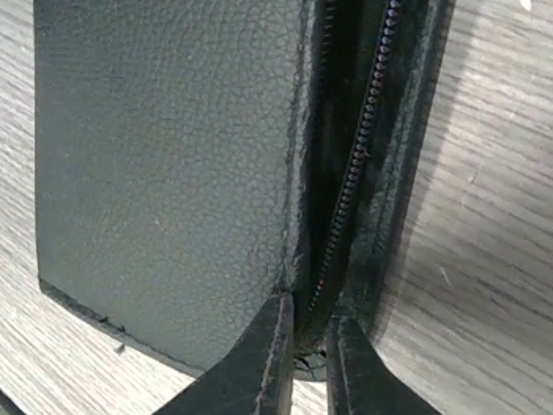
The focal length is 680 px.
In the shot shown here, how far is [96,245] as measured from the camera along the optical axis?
0.603 feet

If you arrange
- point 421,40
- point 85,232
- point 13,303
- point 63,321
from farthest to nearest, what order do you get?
point 13,303 → point 63,321 → point 85,232 → point 421,40

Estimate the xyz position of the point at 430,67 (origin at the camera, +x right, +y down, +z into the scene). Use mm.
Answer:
(30, -27, 132)

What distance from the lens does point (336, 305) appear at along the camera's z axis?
0.503 feet

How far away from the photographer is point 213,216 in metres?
0.154

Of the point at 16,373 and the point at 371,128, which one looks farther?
the point at 16,373

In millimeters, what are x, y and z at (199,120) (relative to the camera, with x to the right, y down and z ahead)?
(-16, -18, 150)

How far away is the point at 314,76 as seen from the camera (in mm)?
130

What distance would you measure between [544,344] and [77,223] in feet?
0.400

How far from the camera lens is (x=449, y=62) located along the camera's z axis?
13.2 centimetres

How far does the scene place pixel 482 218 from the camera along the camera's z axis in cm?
13.4

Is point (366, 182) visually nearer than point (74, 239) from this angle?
Yes

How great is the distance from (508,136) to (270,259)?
0.180 feet

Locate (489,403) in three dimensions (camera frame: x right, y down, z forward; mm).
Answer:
(46, 42, 141)

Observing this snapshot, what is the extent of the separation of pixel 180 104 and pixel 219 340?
0.056 meters

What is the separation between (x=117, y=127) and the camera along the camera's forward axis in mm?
167

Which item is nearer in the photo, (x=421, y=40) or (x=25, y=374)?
(x=421, y=40)

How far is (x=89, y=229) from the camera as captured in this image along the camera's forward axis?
184 mm

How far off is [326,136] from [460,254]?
0.037 m

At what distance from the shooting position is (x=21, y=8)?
0.744 feet

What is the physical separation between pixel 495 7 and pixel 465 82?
0.015m

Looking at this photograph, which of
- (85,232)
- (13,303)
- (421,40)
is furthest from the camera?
(13,303)
